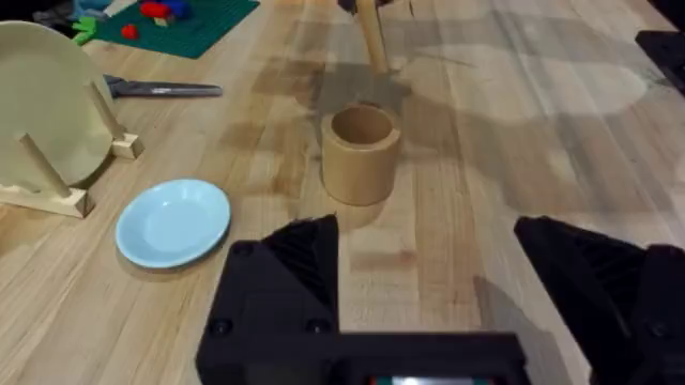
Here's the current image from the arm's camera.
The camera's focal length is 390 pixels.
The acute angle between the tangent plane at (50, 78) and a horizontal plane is 75 deg.
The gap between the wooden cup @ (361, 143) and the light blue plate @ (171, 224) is 7.2 cm.
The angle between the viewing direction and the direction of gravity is 42 deg.
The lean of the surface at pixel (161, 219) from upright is 86 deg.
